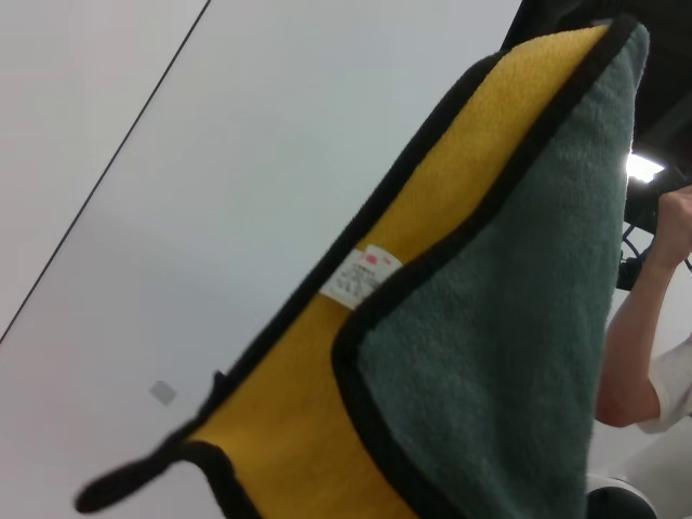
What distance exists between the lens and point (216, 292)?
0.809m

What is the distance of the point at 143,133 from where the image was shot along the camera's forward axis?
0.804m

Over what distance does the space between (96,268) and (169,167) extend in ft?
0.491

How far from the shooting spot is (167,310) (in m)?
0.792

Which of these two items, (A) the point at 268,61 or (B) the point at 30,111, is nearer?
(B) the point at 30,111

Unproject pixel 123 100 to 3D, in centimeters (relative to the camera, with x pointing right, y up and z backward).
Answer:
(-24.4, 18.4, -75.3)

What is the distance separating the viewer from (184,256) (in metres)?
0.805

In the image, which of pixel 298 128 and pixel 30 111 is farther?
pixel 298 128

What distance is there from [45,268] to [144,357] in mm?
149

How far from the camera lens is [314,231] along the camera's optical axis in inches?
33.20

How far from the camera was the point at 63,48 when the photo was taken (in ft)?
1.995

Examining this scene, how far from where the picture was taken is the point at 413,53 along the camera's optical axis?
0.907m

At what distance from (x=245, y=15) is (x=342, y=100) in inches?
6.45

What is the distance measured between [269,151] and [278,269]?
0.152 metres

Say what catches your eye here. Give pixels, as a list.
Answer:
- towel [508, 314]

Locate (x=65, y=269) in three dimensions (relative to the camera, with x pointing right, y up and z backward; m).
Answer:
(-0.315, -0.008, -0.766)

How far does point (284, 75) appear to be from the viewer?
2.828 feet
